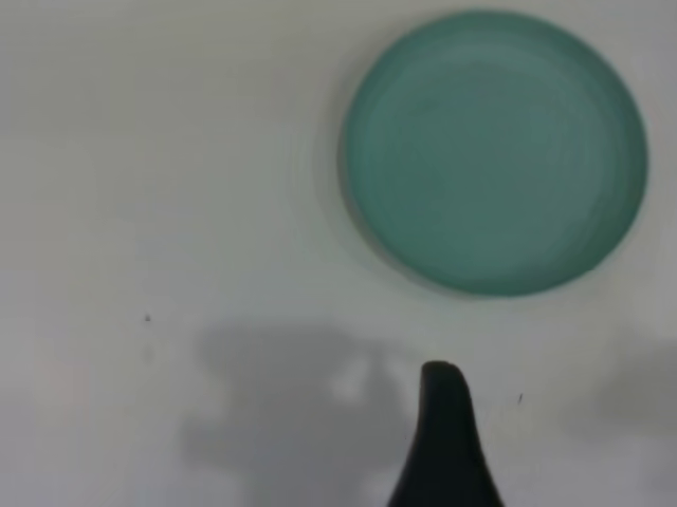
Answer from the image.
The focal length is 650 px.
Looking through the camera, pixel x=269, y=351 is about 423 mm away.
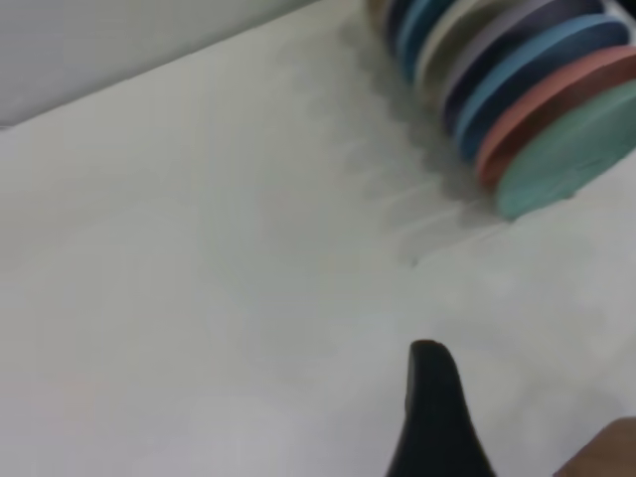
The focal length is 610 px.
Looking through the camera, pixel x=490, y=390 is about 596 mm away.
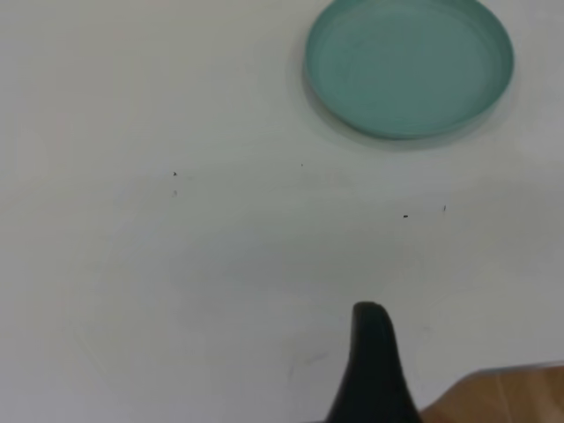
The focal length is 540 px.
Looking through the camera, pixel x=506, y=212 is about 471 mm away.
